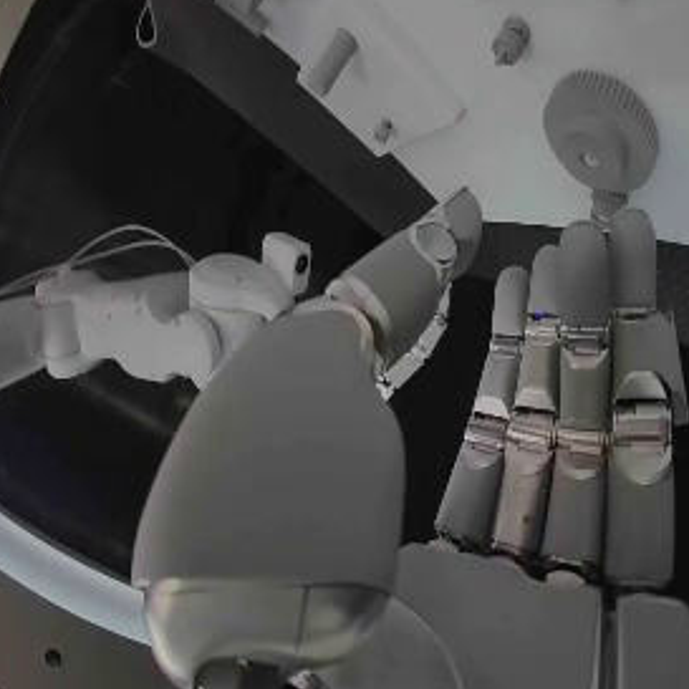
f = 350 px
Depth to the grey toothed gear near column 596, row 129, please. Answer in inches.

Around 4.7 in.

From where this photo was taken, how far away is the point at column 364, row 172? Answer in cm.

Around 44.6 cm.

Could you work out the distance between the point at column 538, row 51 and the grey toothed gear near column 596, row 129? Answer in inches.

Around 1.7 in.

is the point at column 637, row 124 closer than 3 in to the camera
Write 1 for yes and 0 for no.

0

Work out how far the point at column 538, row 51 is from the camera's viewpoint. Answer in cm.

Around 12.5 cm.

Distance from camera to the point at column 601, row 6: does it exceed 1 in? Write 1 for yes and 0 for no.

1

